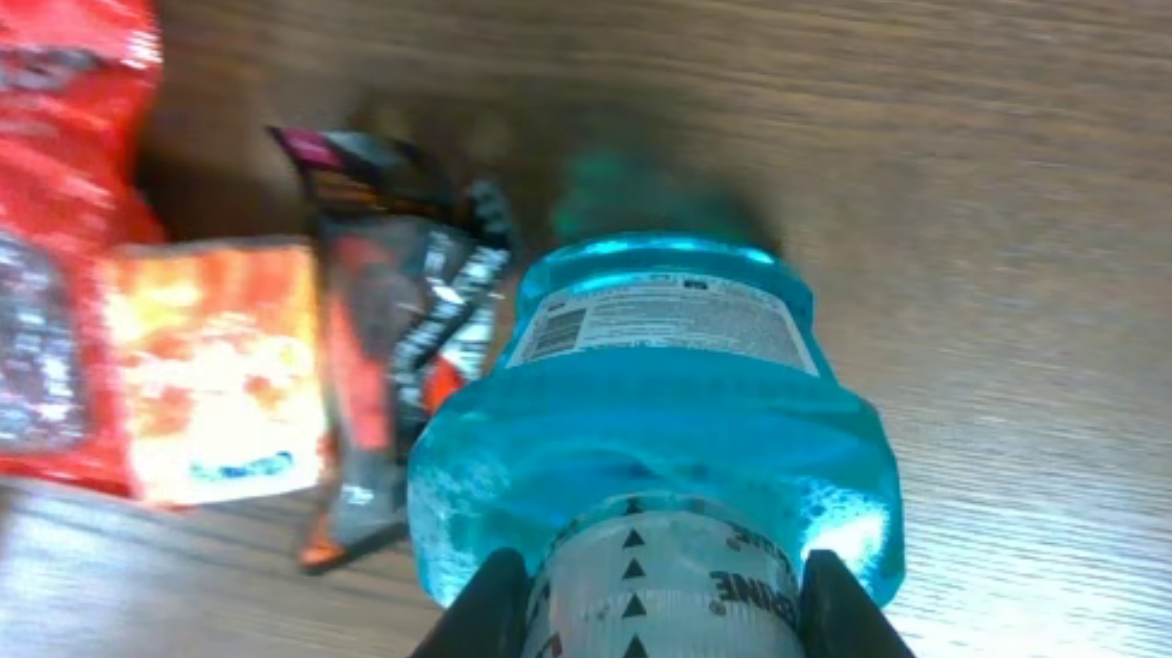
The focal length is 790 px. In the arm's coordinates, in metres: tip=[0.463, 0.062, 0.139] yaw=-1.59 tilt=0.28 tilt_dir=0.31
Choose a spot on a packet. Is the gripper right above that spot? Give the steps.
Packet: at (25, 32)
Where the gripper would land: (705, 344)
Offset right in the image ≈ -0.183 m
Offset up in the image ≈ 0.088 m
Image right, in the arm's axes = (cos(yaw), sin(yaw)) = (cos(-1.59), sin(-1.59)) = (-0.019, -1.000)
Image up, in the arm's axes = (-sin(yaw), cos(yaw)) = (1.000, -0.019)
Move = offset right * image right + offset up * image up = -0.183 * (-0.019, -1.000) + 0.088 * (1.000, -0.019) = (0.091, 0.181) m
New position = tip + move = (0.463, 0.062) + (0.091, 0.181) = (0.554, 0.243) m
Length of the move = sqrt(0.091^2 + 0.181^2) = 0.203 m
Lined up (within 0.02 m)? 0.203 >= 0.02, so no
